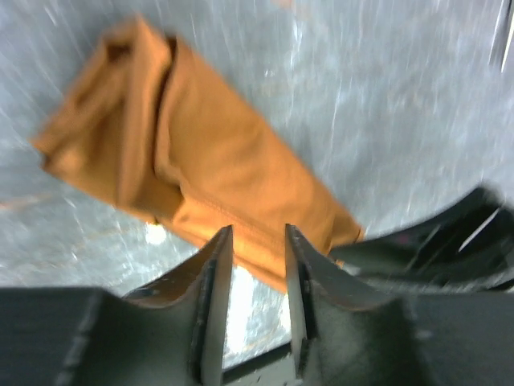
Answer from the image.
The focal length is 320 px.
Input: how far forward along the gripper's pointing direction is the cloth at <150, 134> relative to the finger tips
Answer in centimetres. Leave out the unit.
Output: 3.7
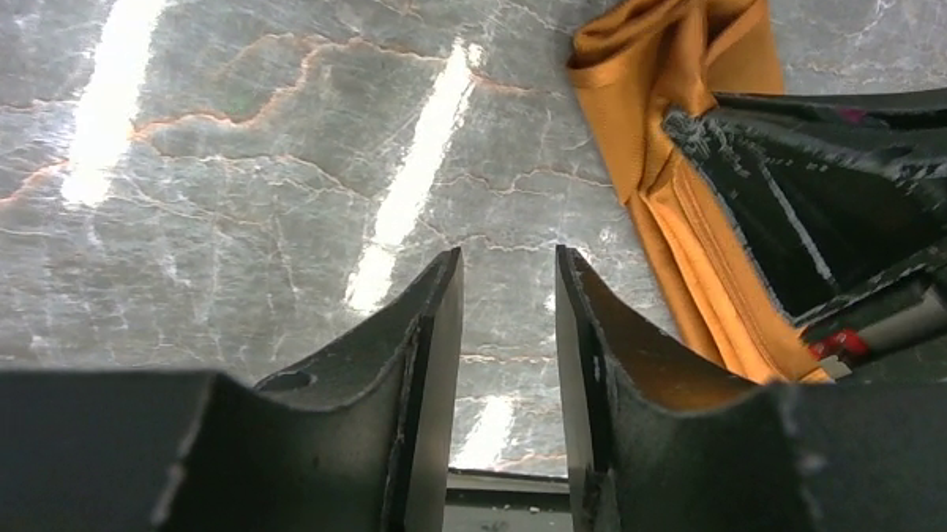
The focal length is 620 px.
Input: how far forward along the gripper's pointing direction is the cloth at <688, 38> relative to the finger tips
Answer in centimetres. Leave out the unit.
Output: 9.0
